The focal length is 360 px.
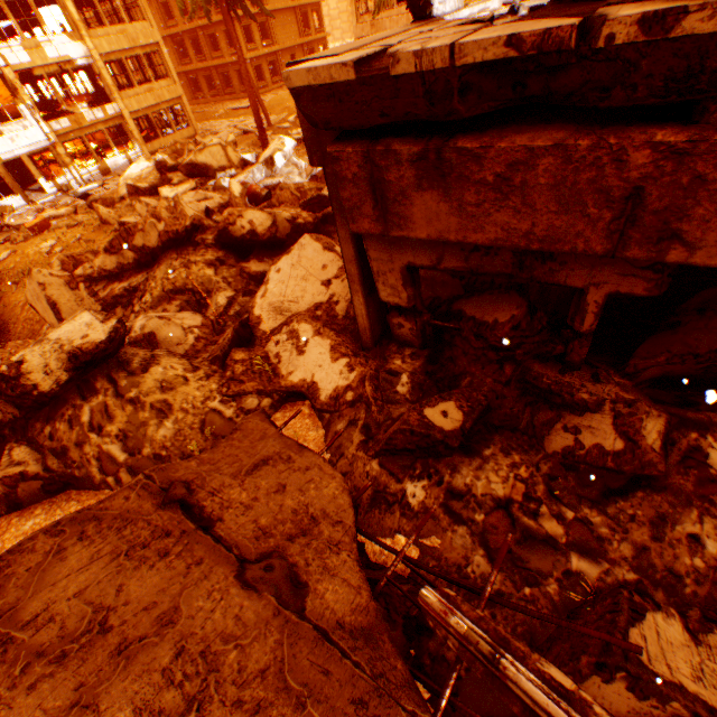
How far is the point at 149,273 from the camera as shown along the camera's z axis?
263 inches

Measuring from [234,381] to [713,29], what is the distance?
14.7 ft

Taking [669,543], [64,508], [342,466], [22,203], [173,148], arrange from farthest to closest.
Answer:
[22,203]
[173,148]
[64,508]
[342,466]
[669,543]

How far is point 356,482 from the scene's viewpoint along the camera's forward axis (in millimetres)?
3326

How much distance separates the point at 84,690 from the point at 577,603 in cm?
278

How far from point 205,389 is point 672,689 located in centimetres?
447

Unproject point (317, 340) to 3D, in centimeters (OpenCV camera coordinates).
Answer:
(-51, -23, 450)

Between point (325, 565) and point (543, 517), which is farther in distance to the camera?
point (543, 517)

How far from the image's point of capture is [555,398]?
322cm

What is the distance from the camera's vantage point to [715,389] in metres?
3.12

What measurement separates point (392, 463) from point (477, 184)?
2318 mm

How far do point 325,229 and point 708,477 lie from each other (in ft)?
24.2

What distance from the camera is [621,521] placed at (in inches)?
104

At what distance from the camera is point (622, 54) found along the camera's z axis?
152cm

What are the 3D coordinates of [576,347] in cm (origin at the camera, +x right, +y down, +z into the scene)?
(181, -9, 297)

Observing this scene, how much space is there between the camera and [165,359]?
15.0ft

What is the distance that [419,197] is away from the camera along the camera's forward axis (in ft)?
7.88

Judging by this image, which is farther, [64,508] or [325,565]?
[64,508]

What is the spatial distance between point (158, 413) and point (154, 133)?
1272 inches

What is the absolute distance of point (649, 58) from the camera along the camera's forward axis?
4.88ft

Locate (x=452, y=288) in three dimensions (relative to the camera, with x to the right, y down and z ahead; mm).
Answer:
(1193, -893, 4570)

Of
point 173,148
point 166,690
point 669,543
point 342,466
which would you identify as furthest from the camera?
point 173,148

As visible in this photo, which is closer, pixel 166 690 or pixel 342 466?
pixel 166 690
